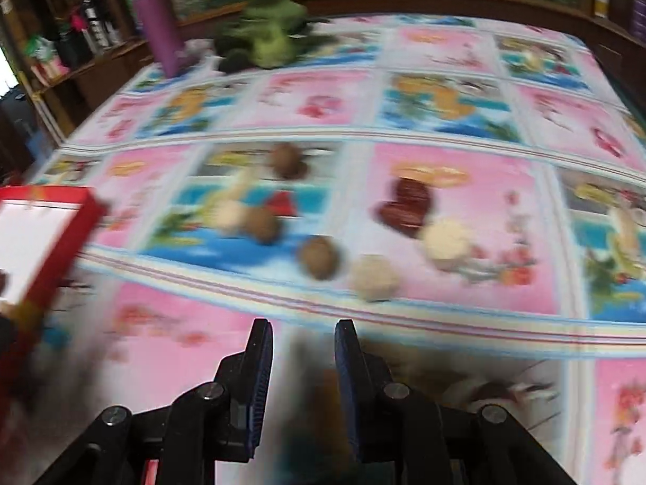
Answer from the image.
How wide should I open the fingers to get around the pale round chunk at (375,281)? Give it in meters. About 0.024 meters across.
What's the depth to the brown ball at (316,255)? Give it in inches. Roughly 6.2 inches from the viewpoint.
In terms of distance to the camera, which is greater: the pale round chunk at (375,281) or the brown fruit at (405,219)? the brown fruit
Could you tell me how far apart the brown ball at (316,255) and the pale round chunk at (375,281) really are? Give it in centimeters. Best guess: 3.2 centimeters.
